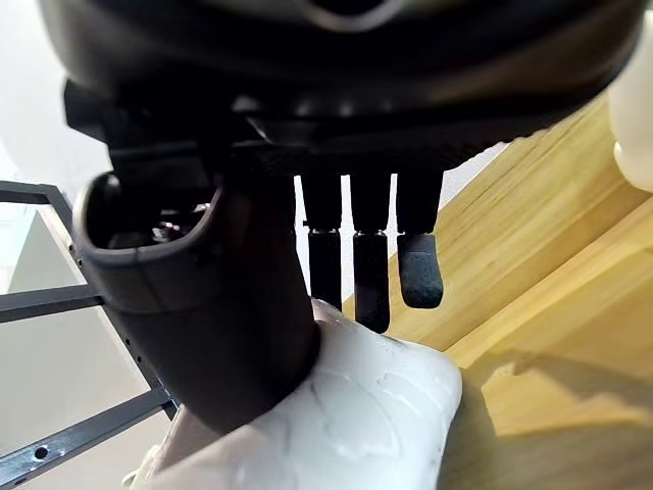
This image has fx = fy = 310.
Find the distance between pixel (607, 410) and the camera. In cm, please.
9.0
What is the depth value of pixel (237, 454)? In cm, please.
6.7
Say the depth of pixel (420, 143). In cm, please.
6.2
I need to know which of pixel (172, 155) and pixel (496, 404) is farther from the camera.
pixel (496, 404)
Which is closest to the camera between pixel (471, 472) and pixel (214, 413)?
pixel (214, 413)
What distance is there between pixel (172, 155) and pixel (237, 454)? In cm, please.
6.3
